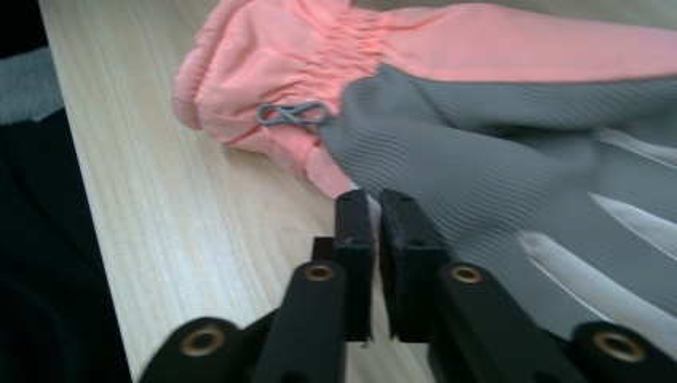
The camera sees the spot at 134,29 at a depth of two hundred seven millimetres.
Relative to the camera, the spot at 79,221 sits at a depth of two hundred forty millimetres.
Comparing how far the spot at 347,50 and the spot at 468,144 are from the camera, the nearer is the spot at 468,144.
